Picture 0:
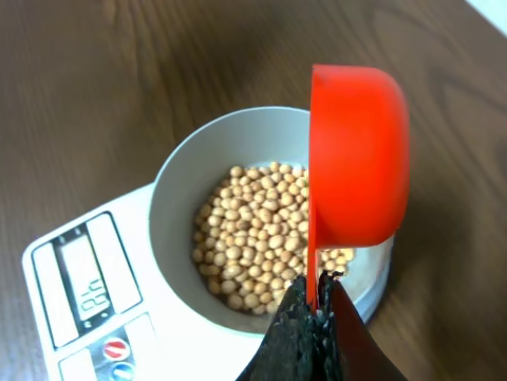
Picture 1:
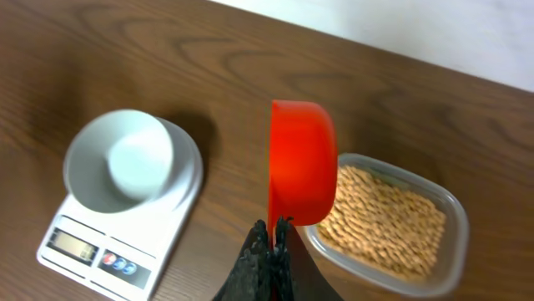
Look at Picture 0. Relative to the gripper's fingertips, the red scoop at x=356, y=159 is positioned 14 mm right, 39 mm up and 19 mm forward.
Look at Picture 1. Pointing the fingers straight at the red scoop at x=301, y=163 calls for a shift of 15 mm right and 23 mm up.
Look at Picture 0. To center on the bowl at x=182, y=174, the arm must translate left.
